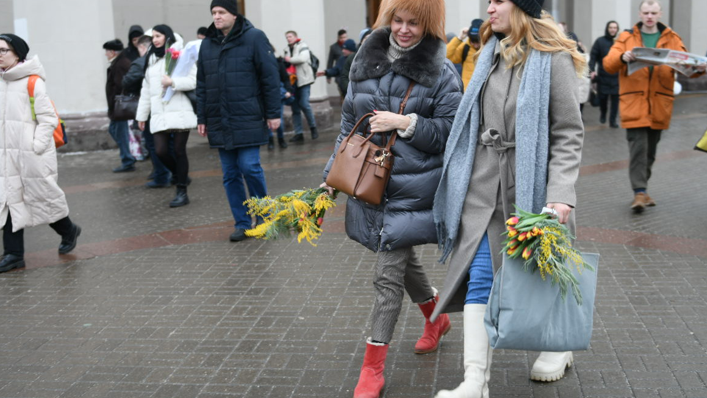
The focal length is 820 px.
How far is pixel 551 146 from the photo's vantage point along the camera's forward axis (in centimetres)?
360

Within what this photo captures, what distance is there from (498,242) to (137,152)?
8.35m

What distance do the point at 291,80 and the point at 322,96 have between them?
6.50 ft

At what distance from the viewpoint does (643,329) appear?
4.69m

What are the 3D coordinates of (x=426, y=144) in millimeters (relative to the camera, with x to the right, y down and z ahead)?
(340, -256, 3821)

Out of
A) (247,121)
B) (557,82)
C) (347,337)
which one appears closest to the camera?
(557,82)

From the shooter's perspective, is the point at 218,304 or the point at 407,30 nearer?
the point at 407,30

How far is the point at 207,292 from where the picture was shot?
5674mm

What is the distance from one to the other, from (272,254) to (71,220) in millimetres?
2479

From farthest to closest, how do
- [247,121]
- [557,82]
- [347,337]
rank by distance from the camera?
[247,121] → [347,337] → [557,82]

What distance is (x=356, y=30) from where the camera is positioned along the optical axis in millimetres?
19724

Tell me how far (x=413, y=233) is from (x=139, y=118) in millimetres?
5975

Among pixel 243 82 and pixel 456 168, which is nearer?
pixel 456 168

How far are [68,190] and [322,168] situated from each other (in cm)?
316

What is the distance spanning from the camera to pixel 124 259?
665 centimetres

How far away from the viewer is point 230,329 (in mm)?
4935

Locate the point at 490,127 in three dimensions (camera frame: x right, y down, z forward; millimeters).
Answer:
(611, -321, 3638)

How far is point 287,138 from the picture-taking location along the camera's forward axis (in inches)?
554

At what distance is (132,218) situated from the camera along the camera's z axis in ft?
26.8

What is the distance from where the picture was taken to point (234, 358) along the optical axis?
4.48 metres

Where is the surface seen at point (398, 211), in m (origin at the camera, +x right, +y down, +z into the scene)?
(0.21, 0.06, 3.89)

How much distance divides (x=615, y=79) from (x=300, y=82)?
5.79 m
